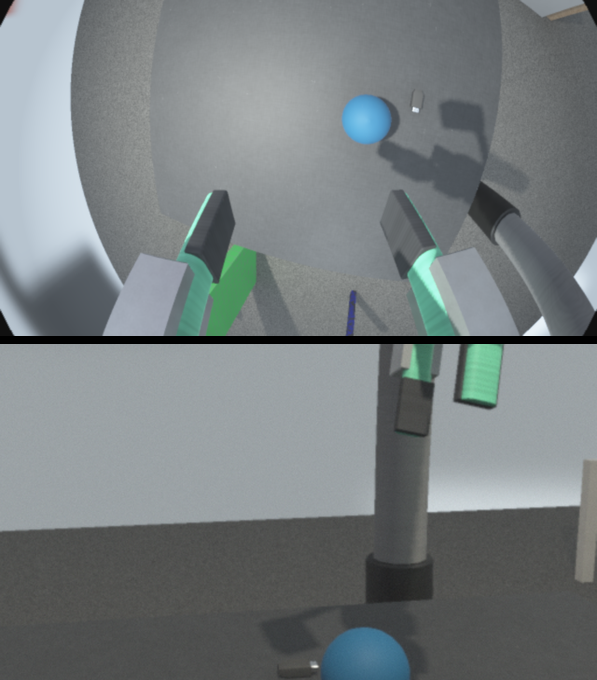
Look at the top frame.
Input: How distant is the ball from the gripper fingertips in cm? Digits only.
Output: 16.4
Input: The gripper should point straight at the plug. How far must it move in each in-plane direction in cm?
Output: right 16.5, up 2.6
